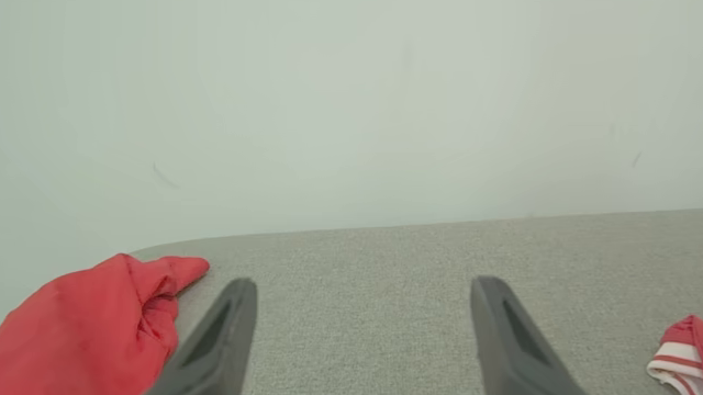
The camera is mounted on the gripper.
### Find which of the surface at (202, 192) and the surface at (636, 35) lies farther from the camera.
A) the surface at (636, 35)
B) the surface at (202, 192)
B

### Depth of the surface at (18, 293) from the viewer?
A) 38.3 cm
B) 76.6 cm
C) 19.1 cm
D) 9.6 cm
B

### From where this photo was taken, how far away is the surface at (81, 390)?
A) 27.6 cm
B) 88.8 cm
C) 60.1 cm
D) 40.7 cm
A

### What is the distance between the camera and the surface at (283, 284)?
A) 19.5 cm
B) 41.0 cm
B

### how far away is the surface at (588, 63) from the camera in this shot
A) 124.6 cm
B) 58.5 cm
B

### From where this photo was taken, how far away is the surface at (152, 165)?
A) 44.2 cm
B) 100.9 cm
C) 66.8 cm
C

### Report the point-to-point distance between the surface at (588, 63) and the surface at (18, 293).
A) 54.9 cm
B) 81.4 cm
B

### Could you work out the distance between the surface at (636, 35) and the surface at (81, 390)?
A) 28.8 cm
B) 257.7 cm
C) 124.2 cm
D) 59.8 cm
D

